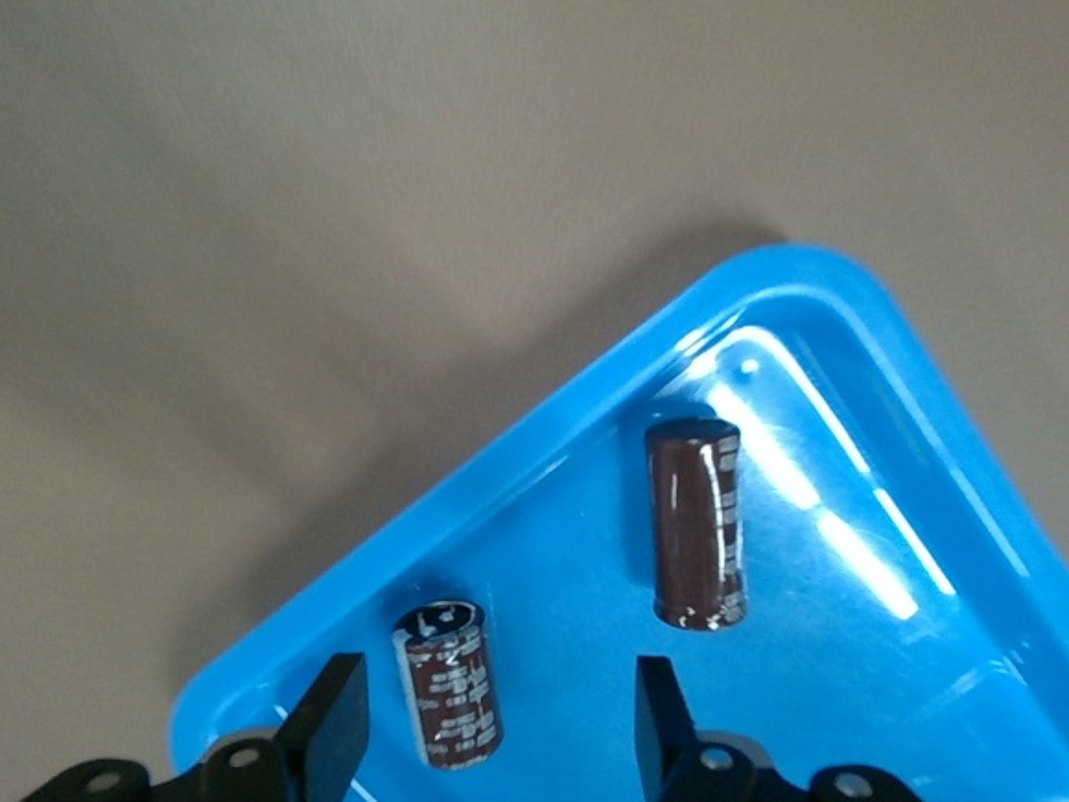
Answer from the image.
the dark brown capacitor at (692, 452) actual length - 64 millimeters
depth to the dark brown capacitor at (692, 452) - 202 millimeters
the dark brown capacitor at (692, 452) width - 24 millimeters
